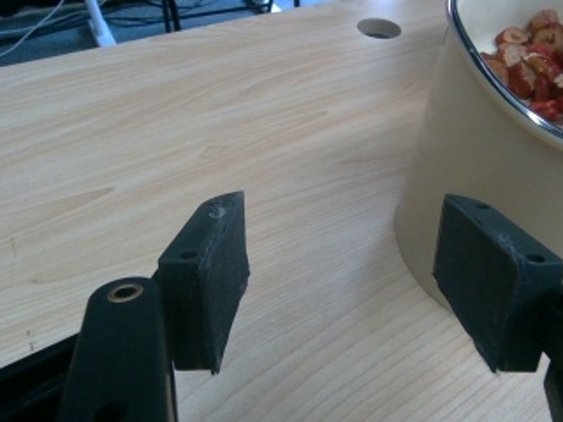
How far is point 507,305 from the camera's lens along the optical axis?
73mm

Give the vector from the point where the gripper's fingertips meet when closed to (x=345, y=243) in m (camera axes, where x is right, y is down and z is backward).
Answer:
(0.023, 0.013, -0.125)

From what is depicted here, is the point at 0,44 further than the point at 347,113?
Yes

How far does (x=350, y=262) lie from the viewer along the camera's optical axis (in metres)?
0.229

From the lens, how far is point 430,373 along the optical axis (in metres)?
0.187

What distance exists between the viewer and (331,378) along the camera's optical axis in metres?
0.187

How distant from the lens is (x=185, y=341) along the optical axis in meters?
0.078

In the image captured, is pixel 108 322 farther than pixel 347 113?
No

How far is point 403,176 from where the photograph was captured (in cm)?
27.4

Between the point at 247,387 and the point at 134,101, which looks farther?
the point at 134,101

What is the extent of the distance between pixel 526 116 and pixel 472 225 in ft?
0.170

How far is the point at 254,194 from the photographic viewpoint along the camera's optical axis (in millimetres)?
264

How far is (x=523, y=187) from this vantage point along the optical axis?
129mm

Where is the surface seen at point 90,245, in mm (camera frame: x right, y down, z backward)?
(-114, 21, -238)

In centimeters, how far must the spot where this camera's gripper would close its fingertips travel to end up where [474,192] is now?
7.4

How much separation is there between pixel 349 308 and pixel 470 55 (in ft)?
0.453

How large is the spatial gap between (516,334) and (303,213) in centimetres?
18.4

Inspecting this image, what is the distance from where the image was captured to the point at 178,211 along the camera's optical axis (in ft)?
0.833

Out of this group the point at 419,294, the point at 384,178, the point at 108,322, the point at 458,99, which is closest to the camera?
the point at 108,322

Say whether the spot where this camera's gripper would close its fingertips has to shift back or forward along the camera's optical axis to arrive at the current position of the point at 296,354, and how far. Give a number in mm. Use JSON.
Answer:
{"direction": "forward", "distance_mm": 83}

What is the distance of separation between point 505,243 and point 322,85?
299mm

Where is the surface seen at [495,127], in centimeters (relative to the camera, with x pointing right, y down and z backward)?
(7.5, -2.9, -12.8)

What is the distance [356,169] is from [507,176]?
5.89 inches

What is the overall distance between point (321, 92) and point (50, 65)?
0.818ft

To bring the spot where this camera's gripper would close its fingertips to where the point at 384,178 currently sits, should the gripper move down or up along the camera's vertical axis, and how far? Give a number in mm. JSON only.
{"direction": "up", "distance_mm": 31}

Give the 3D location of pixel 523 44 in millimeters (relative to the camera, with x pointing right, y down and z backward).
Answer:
(124, -85, -186)

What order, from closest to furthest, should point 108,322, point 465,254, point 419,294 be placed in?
point 108,322 < point 465,254 < point 419,294
